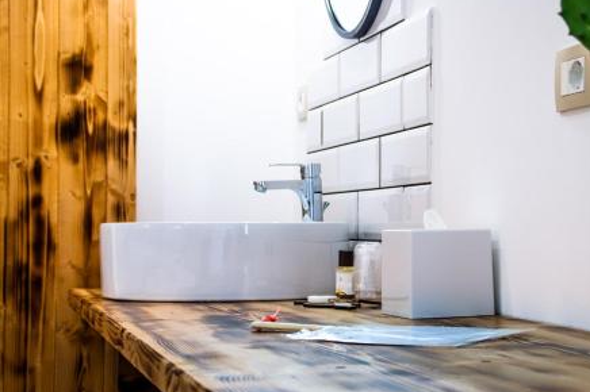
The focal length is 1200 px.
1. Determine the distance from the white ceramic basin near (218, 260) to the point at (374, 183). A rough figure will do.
0.3m
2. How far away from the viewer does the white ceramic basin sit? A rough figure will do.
1.9m
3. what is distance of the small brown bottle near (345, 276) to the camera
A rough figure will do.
1.9m
